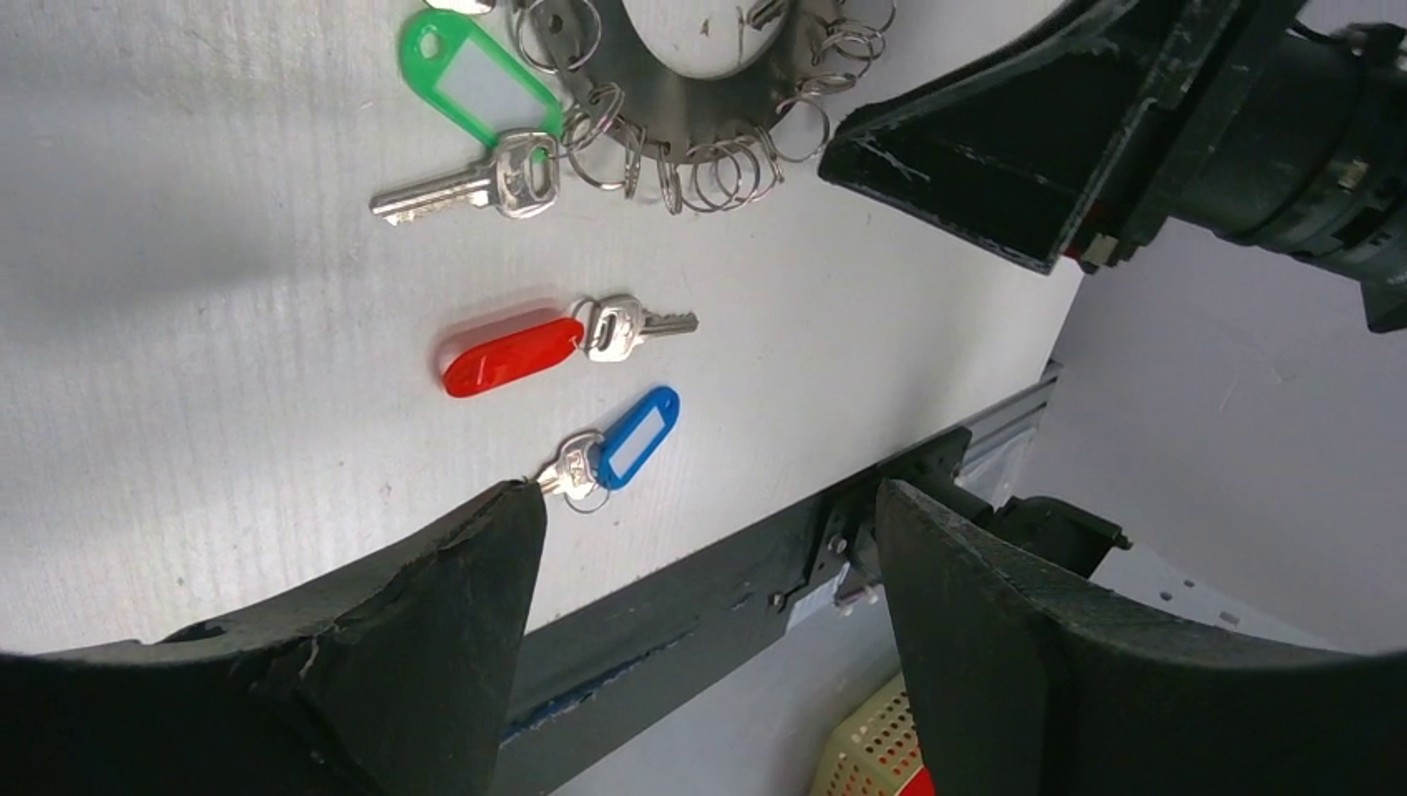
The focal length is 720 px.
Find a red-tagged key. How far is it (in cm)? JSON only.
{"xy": [520, 355], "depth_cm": 21.5}
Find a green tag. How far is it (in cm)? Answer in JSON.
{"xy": [467, 75], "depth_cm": 17.0}
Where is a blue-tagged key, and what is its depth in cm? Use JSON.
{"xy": [642, 430], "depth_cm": 27.5}
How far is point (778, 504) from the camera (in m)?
0.40
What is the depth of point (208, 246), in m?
0.15
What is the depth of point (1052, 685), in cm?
7.1
